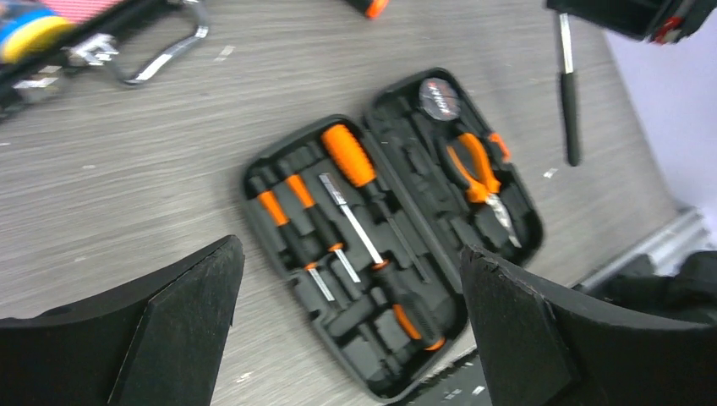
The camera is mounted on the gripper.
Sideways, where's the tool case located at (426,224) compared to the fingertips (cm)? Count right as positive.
+7.3

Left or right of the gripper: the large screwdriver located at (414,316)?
right

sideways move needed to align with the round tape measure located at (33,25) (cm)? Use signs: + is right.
-21.6

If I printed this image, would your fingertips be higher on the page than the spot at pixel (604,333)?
yes

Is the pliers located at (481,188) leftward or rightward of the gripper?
right

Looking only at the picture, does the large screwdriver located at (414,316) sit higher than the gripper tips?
no

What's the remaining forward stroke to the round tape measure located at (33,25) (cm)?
16.8

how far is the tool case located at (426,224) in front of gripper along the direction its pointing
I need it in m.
0.142

